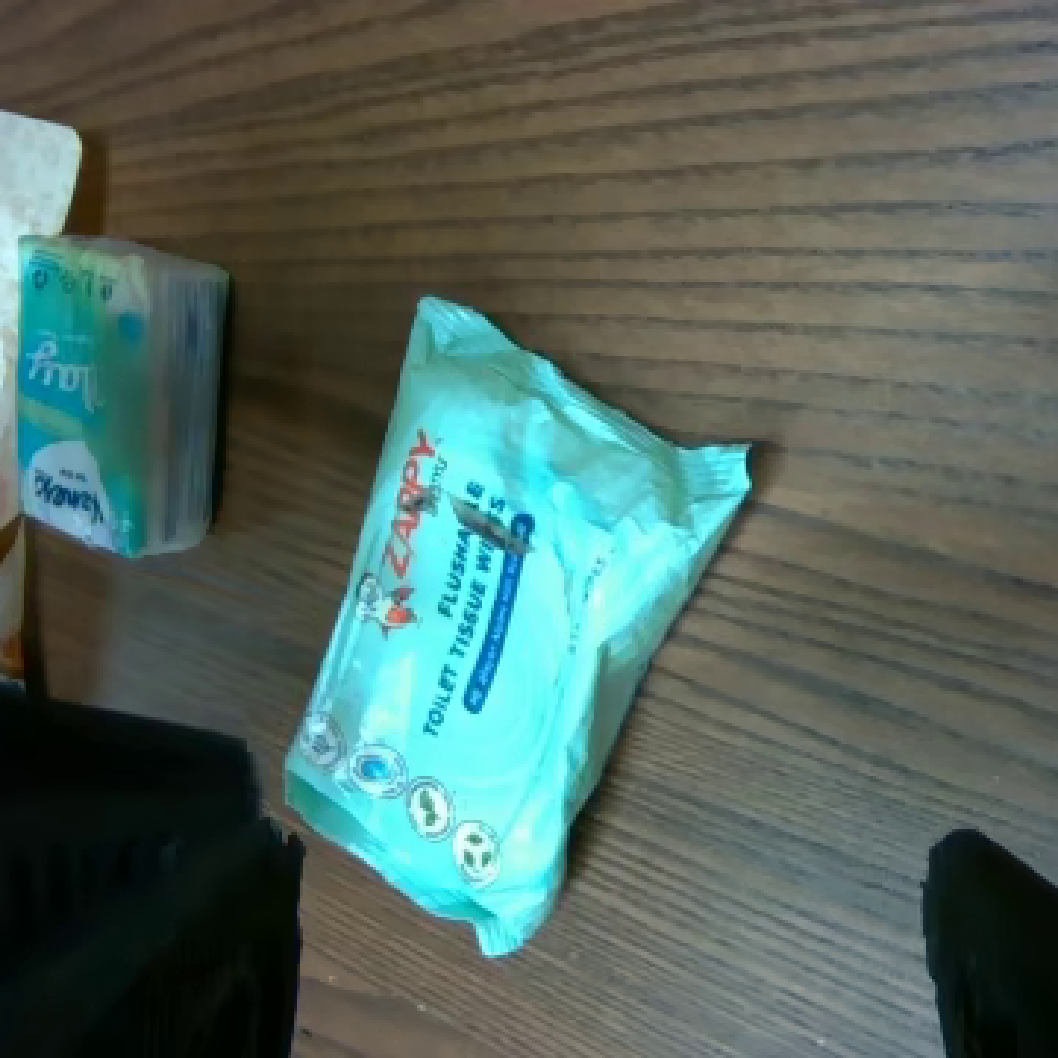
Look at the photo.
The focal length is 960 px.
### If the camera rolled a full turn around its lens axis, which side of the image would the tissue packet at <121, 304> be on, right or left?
left

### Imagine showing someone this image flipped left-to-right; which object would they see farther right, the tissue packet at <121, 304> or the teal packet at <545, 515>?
the tissue packet

